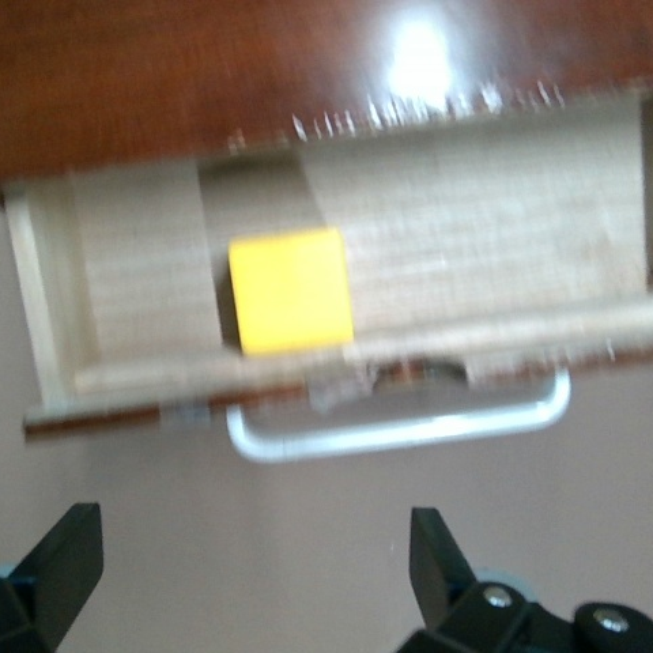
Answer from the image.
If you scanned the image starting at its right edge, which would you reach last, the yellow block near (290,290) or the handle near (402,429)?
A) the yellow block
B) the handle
A
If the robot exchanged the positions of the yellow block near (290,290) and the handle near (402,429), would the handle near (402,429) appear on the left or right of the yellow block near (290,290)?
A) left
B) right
A
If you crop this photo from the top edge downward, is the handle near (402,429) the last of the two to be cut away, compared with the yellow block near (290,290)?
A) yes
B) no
A
